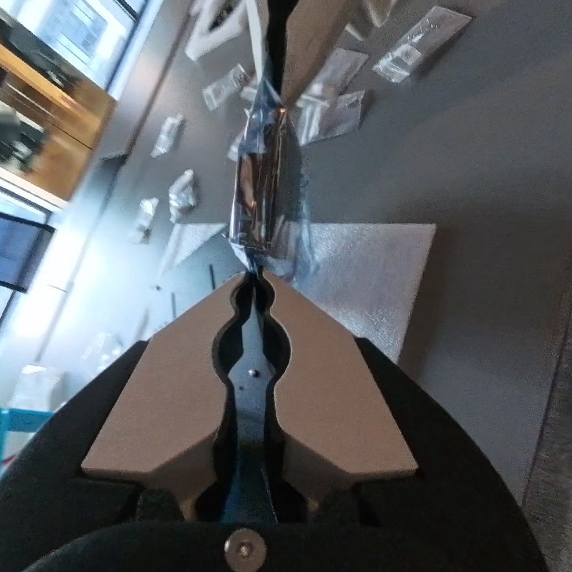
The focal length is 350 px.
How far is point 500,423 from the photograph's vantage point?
0.577 feet

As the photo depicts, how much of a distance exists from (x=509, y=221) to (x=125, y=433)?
0.22 m

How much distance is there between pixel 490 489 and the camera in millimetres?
63

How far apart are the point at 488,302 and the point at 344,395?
0.15 meters

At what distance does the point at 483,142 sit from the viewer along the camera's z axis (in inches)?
9.29

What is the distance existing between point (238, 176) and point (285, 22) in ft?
0.21

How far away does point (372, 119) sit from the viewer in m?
0.30

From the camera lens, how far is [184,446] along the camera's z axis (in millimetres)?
65

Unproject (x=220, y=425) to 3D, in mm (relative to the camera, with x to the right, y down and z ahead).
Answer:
(-14, 29, 70)

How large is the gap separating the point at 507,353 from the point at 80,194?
2.355 feet

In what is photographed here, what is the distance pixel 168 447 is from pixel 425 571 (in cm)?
4.6

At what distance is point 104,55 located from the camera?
344.8 cm

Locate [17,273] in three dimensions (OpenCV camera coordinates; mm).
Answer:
(-1632, -66, 2011)

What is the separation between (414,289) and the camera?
0.726 feet

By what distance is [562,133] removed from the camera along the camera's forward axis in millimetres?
213

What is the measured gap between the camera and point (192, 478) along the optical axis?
67mm

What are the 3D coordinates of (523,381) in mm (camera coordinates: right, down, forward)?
(112, 47, 178)
